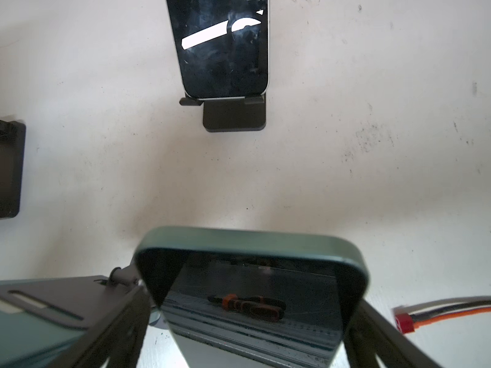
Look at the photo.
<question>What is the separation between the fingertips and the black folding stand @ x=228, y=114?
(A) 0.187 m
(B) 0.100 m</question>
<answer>A</answer>
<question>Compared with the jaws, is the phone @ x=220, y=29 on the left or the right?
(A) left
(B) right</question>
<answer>A</answer>
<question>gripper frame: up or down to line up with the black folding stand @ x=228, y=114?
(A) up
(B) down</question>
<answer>A</answer>
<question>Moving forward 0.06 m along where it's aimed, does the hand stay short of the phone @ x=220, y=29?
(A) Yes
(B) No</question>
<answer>A</answer>
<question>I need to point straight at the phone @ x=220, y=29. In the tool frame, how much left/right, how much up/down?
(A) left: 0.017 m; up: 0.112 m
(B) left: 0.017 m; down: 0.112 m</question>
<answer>A</answer>
